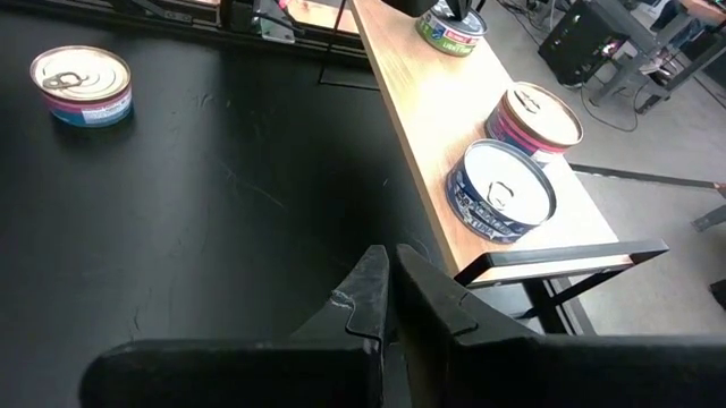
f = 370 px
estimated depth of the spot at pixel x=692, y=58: 108.8 inches
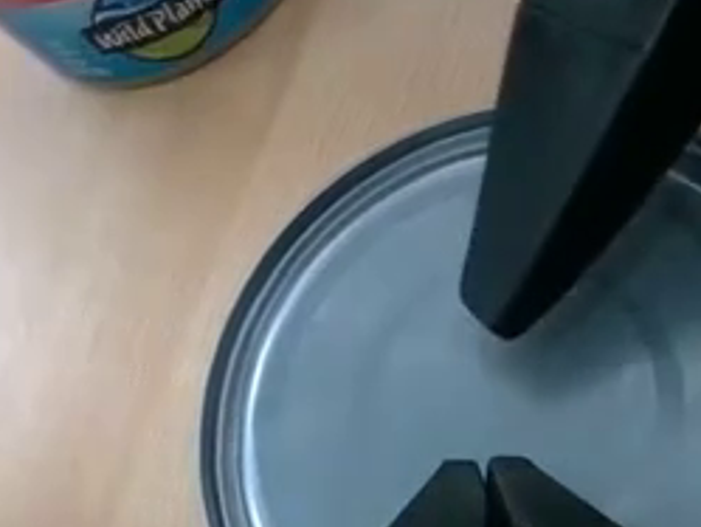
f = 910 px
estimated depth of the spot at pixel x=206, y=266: 7.1 inches
